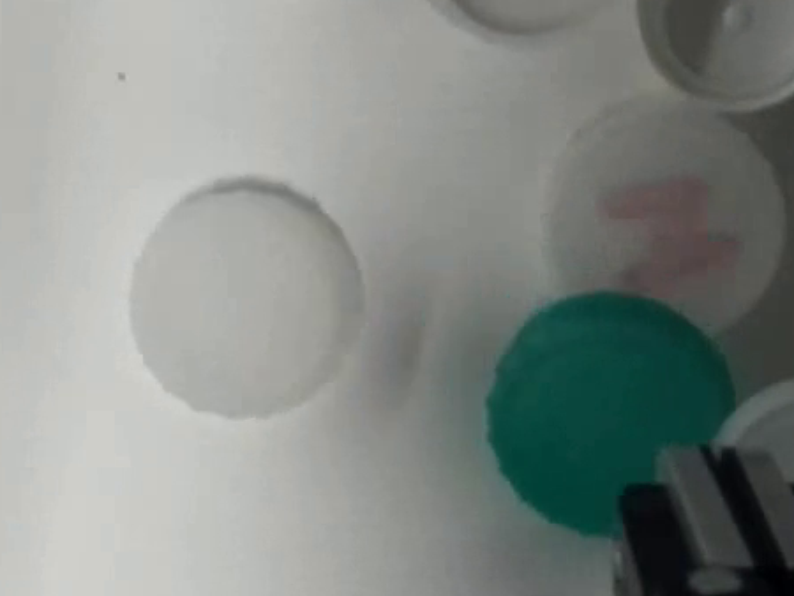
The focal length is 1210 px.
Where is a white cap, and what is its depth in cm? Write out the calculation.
Position in the image: (662, 223)
Edges: (553, 178), (785, 240)
Apparent size = sqrt((785 - 553)^2 + (240 - 178)^2) = 240 px
Real size: about 3.9 cm
Depth = focal length * real size / apparent size = 1210 * 3.9 / 240 = 19.7 cm
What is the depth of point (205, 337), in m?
0.208
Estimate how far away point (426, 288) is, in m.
0.211
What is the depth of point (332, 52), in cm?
20.9
